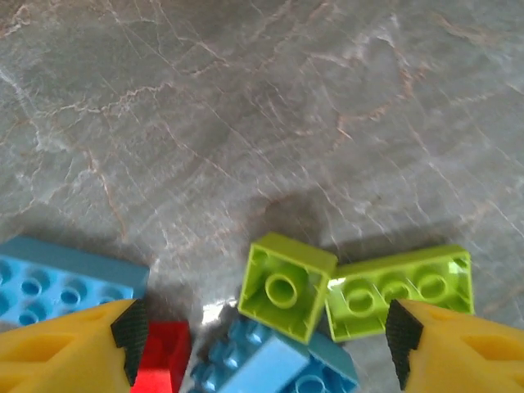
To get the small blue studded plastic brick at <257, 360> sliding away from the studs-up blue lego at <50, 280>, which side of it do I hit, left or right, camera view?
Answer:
left
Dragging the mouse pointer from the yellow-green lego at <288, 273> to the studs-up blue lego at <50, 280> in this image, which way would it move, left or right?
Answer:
left
